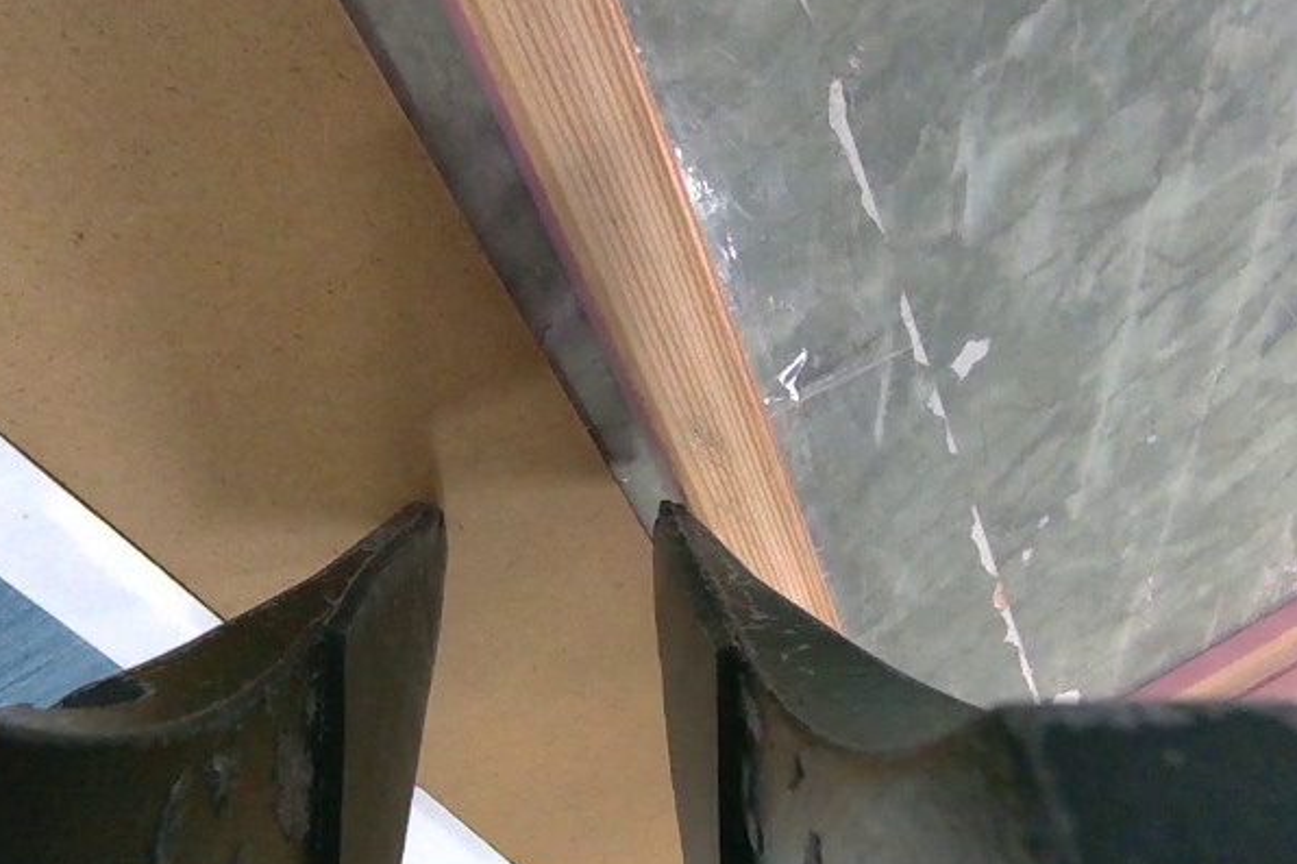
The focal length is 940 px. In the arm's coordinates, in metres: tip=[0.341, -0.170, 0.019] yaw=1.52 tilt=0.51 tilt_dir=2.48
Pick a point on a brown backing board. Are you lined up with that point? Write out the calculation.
Brown backing board: pixel (57, 164)
Where the gripper would land: (530, 488)
Gap right in the picture ≈ -0.058 m
Gap up in the picture ≈ 0.057 m
Picture right, in the arm's axes = (cos(yaw), sin(yaw)) = (cos(1.52), sin(1.52)) = (0.051, 0.999)
Picture up, in the arm's axes = (-sin(yaw), cos(yaw)) = (-0.999, 0.051)
Move = gap right × picture right + gap up × picture up = -0.058 × (0.051, 0.999) + 0.057 × (-0.999, 0.051) = (-0.060, -0.055) m
Target = tip + move = (0.341, -0.170) + (-0.060, -0.055) = (0.281, -0.225) m
Length of the move = √((-0.060)² + (-0.055)²) = 0.081 m
Lined up (within 0.02 m)? 0.081 ≥ 0.02, so no
